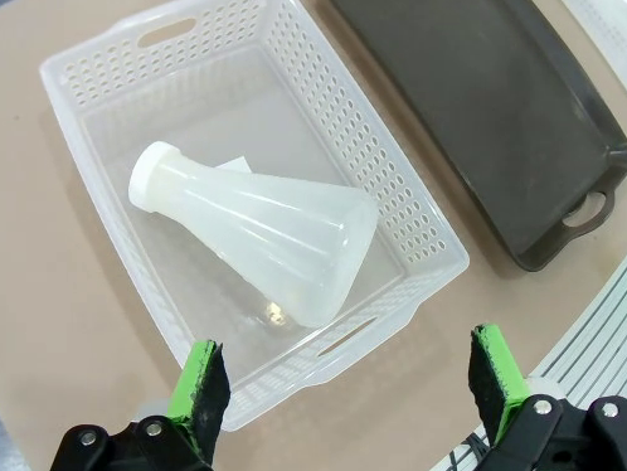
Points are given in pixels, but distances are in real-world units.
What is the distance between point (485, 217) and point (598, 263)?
18.3 centimetres

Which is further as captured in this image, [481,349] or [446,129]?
[446,129]

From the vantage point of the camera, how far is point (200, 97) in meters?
0.382

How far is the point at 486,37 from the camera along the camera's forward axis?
0.493m

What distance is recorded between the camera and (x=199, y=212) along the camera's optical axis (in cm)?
30.1

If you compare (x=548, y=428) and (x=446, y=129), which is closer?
(x=548, y=428)

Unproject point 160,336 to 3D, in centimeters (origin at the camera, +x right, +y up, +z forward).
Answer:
(-11.7, -7.8, 33.1)

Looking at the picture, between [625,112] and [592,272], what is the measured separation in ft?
0.923

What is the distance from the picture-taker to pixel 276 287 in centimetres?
29.3

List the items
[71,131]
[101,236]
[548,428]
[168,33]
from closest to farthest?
[548,428] < [71,131] < [101,236] < [168,33]

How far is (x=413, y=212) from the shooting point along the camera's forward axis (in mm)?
349

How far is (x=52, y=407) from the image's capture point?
295 mm

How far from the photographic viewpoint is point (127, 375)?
0.318 meters

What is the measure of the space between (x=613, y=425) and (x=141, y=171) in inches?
11.96

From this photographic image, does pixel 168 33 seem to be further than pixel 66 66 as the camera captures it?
Yes

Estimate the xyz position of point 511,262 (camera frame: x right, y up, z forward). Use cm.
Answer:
(19.9, -2.8, 42.9)

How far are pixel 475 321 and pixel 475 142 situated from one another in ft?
0.601

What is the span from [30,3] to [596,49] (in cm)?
75.7

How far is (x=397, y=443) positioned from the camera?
359 mm

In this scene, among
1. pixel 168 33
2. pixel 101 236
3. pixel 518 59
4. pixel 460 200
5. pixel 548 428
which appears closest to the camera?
pixel 548 428

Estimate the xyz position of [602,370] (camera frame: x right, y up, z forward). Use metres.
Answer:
(0.454, -0.219, 0.598)

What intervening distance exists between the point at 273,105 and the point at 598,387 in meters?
0.630

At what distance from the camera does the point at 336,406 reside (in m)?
0.354
